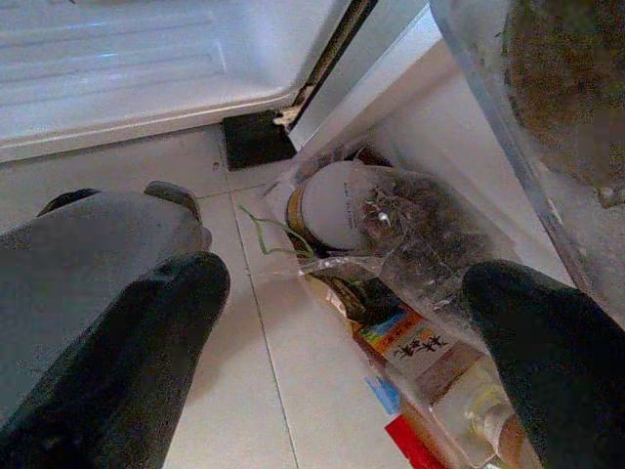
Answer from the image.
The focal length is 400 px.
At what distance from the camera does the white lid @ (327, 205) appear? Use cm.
36.5 cm.
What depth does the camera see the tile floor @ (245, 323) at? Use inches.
21.3 in.
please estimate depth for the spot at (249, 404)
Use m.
0.533 m.
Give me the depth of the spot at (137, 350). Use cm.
6.4 cm.
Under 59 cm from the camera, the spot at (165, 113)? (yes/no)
Yes.
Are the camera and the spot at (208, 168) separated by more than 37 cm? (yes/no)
Yes.
